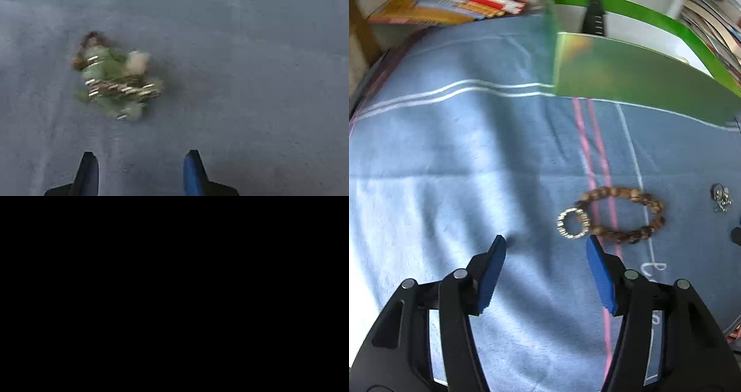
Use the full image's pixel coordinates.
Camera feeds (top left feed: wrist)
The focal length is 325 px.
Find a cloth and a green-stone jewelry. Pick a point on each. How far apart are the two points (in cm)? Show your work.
Cloth: pixel (252, 31), depth ≈ 15.2 cm
Green-stone jewelry: pixel (117, 78), depth ≈ 14.1 cm
Offset in the image plane ≈ 6.9 cm
Depth offset = 15.2 - 14.1 = 1.1 cm
Distance = √(offset in the image plane² + depth offset²) = √(6.9² + 1.1²) = 7.0 cm
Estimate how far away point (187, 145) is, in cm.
14.0
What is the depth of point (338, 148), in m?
0.133
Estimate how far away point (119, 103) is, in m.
0.143
